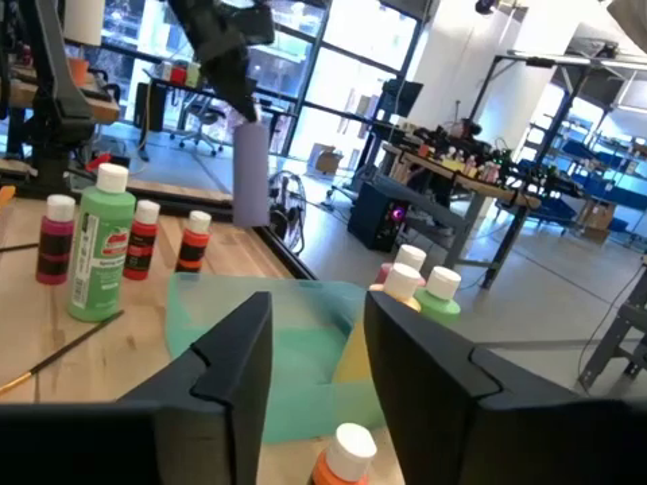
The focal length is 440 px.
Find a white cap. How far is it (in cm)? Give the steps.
Pixel: (352, 449)
Endpoints: (332, 443), (369, 461)
Apparent size = sqrt((369 - 332)^2 + (461 - 443)^2) = 41 px
Physical size: about 2.4 cm
Depth = focal length * physical size / apparent size = 440 * 2.4 / 41 = 25.8 cm
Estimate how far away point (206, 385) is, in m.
0.062
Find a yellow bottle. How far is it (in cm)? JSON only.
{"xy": [403, 276], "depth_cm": 38.2}
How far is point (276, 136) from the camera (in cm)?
511.7
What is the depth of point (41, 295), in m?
0.471
